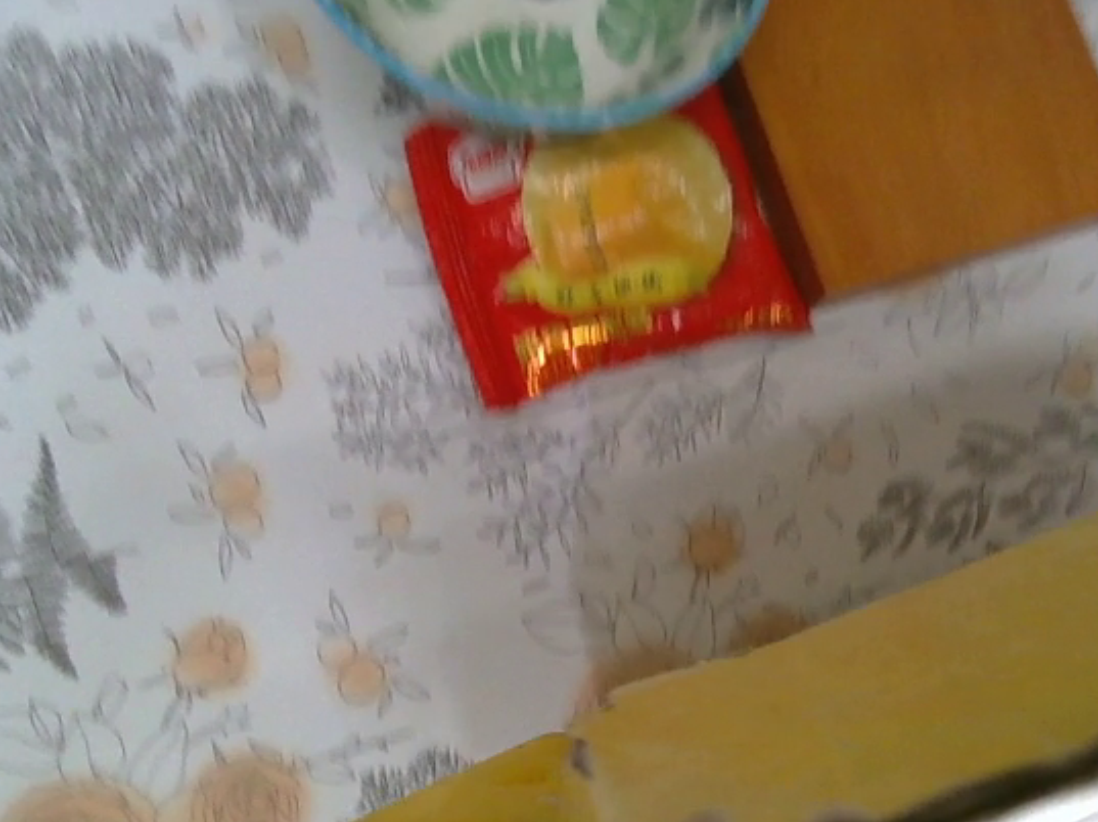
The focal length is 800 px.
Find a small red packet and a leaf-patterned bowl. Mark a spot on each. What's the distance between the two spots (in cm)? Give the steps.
Small red packet: pixel (616, 248), depth ≈ 22.4 cm
Leaf-patterned bowl: pixel (557, 60), depth ≈ 23.2 cm
Difference across the image ≈ 6.1 cm
Depth difference = 23.2 − 22.4 = 0.8 cm
Distance = √(difference across the image² + depth difference²) = √(6.1² + 0.8²) = 6.2 cm
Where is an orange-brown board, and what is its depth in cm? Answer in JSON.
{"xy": [943, 129], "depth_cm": 24.3}
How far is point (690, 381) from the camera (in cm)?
23.7
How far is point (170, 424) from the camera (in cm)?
21.3
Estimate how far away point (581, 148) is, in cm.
21.7
